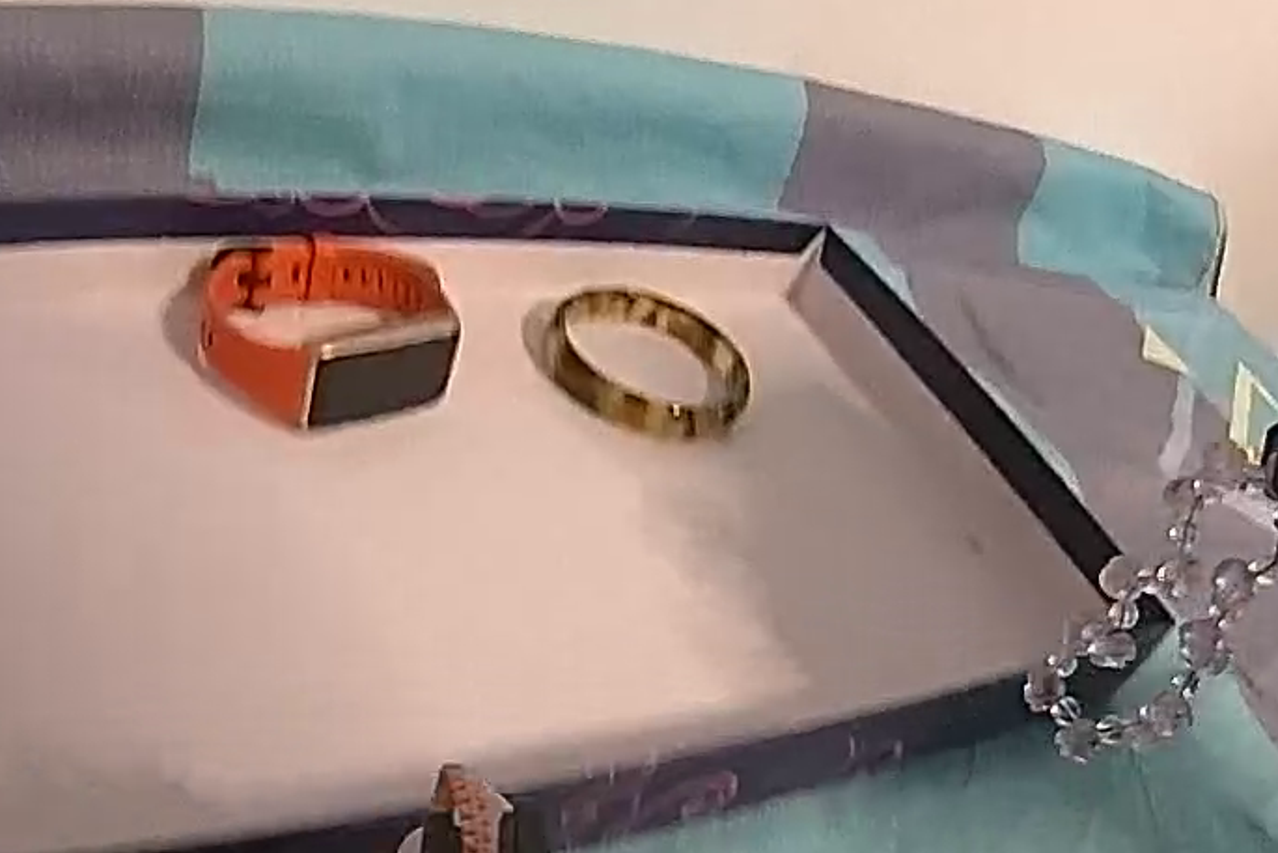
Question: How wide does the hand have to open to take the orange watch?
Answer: 6.3 centimeters

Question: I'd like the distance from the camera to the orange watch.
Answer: 27.1 centimeters

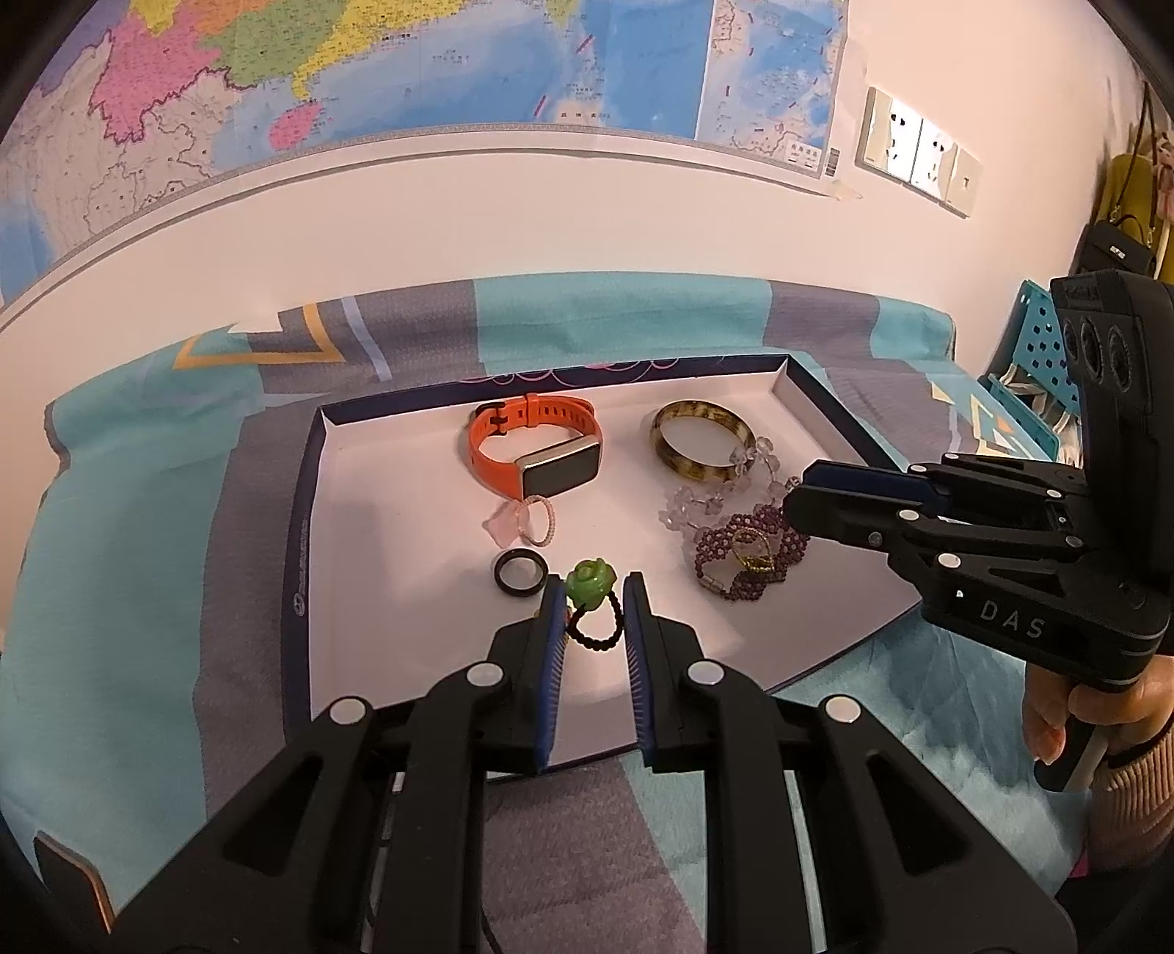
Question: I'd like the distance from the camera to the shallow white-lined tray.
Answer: 16.7 centimeters

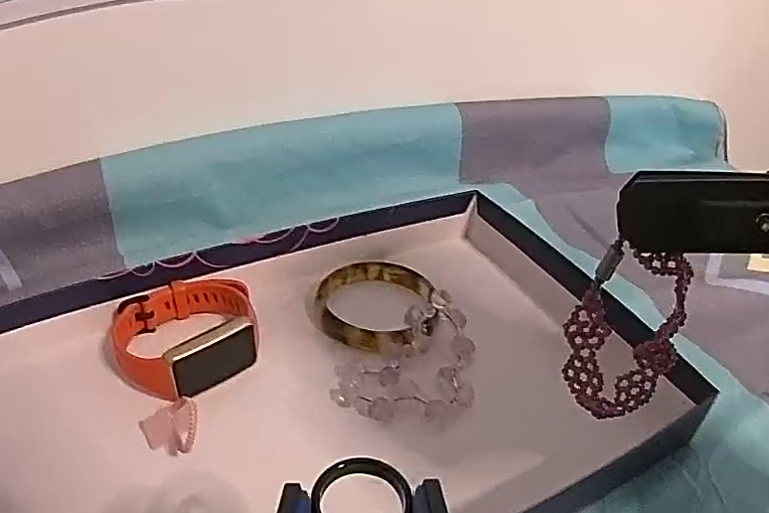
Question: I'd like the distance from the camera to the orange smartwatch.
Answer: 24.8 centimeters

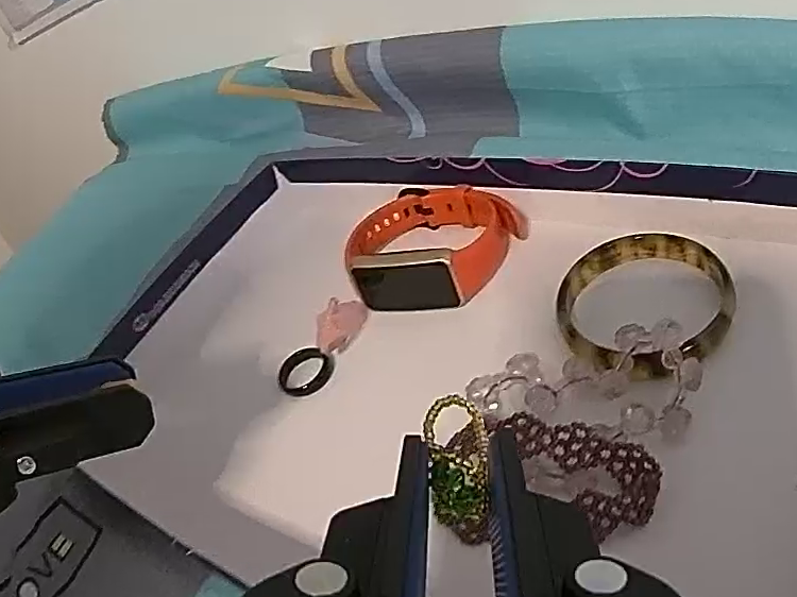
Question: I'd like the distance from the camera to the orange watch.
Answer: 24.4 centimeters

